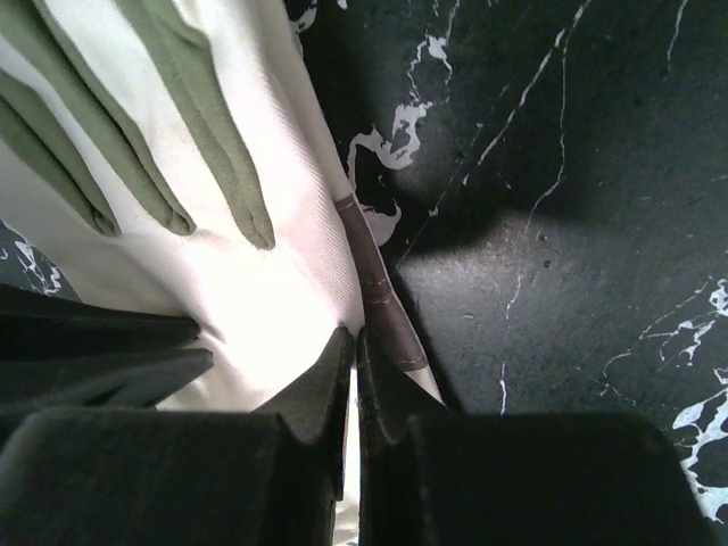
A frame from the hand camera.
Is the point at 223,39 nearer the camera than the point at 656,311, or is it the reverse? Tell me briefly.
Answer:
The point at 223,39 is closest.
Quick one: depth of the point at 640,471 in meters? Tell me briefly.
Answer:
About 0.03 m from the camera.
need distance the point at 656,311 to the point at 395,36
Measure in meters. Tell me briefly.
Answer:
I get 0.12 m.
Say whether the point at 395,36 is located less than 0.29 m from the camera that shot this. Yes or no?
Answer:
Yes
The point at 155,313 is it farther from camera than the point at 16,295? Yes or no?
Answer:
Yes
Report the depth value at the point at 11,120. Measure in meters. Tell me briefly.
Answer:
The camera is 0.16 m from the point at 11,120.
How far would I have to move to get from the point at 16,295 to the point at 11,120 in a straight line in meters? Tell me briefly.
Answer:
roughly 0.06 m
